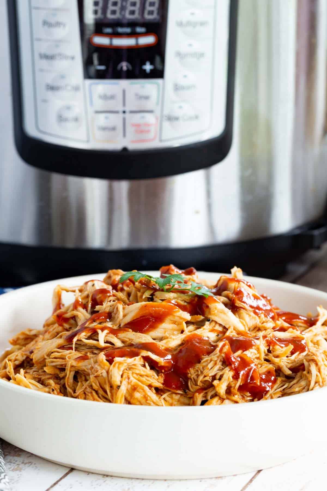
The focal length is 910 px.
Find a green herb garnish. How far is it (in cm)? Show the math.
Location: (169, 283)
Endpoints: (124, 274), (213, 294)
Size in the image = √((213 - 124)² + (294 - 274)²) = 91 px
Physical size ≈ 5.7 cm
Depth = focal length × physical size / size in the image = 910 × 5.7 / 91 = 57.0 cm
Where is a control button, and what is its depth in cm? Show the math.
Location: (55, 56)
Endpoints: (36, 54), (75, 58)
Size in the image = √((75 - 36)² + (58 - 54)²) = 39 px
Physical size ≈ 3.1 cm
Depth = focal length × physical size / size in the image = 910 × 3.1 / 39 = 72.3 cm
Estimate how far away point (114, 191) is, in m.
0.745
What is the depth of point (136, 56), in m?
0.711
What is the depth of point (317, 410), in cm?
48.6
